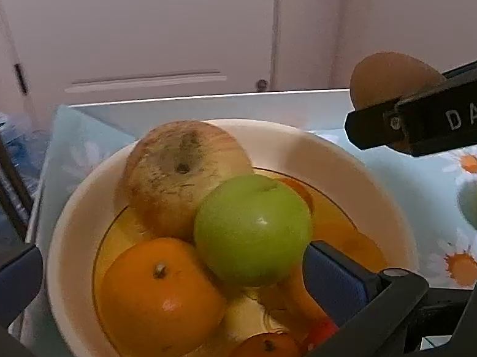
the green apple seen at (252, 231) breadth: 5.0 centimeters
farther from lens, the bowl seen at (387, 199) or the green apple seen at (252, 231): the bowl
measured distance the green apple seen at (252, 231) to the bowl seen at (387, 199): 11.2 centimeters
